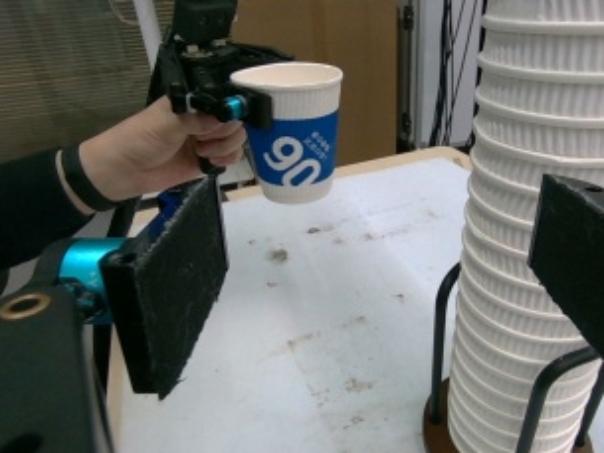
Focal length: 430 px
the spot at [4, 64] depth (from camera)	2.09 meters.
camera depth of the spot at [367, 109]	2.09 meters.
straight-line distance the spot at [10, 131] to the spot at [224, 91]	2.37 meters.
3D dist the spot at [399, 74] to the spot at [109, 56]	1.43 meters.
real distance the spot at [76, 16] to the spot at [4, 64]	0.39 meters.
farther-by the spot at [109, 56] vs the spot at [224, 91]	1.90 meters.
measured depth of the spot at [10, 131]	2.22 meters.
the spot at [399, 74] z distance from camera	2.14 meters.
